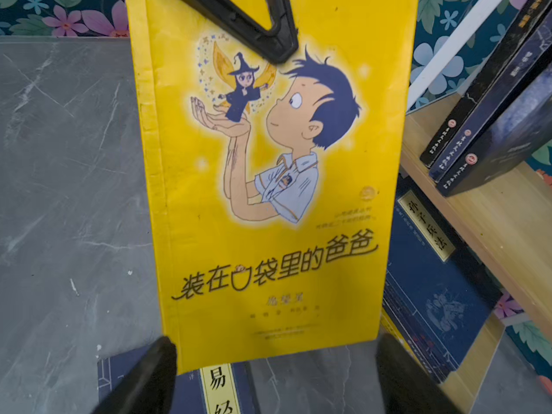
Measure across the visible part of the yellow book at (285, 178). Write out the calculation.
Actual size ~ 14.5 cm
Edges: (145, 167), (394, 188)
Apparent size = sqrt((394 - 145)**2 + (188 - 167)**2) = 250 px
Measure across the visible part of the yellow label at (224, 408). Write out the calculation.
Actual size ~ 3.0 cm
Edges: (206, 412), (238, 406)
Apparent size = sqrt((238 - 206)**2 + (412 - 406)**2) = 33 px
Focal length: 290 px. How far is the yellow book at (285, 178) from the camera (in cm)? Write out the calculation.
Distance = focal length * actual size / apparent size = 290 * 14.5 / 250 = 16.8 cm
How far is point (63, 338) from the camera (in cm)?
27.5
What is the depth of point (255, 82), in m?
0.15
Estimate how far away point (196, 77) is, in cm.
14.4
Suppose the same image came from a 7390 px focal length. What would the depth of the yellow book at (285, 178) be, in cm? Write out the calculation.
Distance = focal length * actual size / apparent size = 7390 * 14.5 / 250 = 428.6 cm
